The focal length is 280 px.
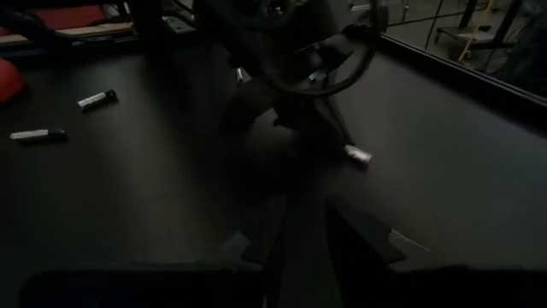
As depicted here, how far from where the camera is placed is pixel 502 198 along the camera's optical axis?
24.2cm

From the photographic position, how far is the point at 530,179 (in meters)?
0.26

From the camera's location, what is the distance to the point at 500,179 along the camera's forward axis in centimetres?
25.9

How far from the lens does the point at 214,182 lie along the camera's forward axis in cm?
24.7

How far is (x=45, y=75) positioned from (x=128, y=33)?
15.5 cm

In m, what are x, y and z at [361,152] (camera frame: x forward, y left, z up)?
(0.279, -0.086, 0.003)

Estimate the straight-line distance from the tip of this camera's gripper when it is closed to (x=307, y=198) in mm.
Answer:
129

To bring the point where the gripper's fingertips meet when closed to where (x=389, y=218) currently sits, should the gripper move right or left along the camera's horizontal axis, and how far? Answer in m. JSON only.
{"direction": "right", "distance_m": 0.080}

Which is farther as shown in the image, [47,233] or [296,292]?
[47,233]

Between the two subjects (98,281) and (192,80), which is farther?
(192,80)

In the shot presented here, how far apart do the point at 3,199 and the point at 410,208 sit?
13.20 inches

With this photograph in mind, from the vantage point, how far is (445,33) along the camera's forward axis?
2822 mm

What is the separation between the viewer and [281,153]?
0.915 ft

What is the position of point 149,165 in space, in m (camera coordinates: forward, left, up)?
(0.261, 0.118, -0.010)

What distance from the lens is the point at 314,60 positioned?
0.800 ft

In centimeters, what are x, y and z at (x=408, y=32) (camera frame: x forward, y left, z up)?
(305.5, -147.4, 135.4)

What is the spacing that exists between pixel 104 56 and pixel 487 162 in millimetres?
547

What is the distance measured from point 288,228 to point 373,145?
0.14m

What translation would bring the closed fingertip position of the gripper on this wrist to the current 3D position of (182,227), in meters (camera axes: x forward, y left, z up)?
(0.102, 0.082, -0.036)

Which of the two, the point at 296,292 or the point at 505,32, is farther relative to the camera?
the point at 505,32

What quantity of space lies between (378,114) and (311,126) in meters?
0.11

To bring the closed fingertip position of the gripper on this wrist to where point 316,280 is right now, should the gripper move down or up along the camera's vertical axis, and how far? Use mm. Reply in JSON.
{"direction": "down", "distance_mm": 64}

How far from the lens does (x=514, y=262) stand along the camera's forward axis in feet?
0.64

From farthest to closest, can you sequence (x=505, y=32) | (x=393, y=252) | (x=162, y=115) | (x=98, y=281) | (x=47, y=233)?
1. (x=505, y=32)
2. (x=162, y=115)
3. (x=47, y=233)
4. (x=393, y=252)
5. (x=98, y=281)

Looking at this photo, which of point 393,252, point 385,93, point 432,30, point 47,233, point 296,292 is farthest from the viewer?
point 432,30

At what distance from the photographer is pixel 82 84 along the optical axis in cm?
37.7

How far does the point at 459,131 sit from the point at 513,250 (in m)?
0.15
